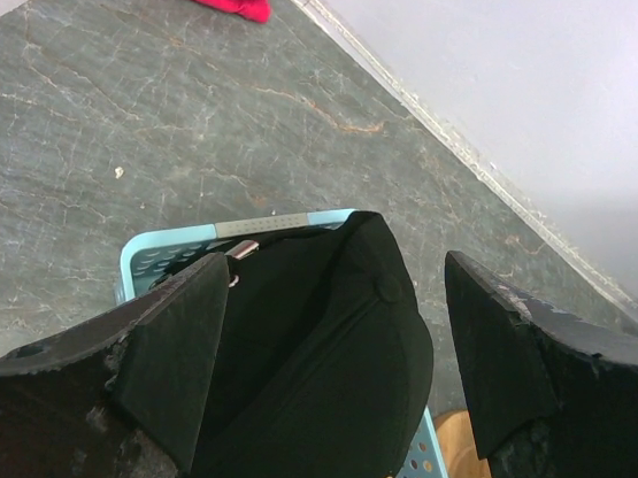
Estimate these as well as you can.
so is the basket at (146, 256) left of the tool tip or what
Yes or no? Yes.
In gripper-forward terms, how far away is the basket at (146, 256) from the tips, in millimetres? 82 millimetres.
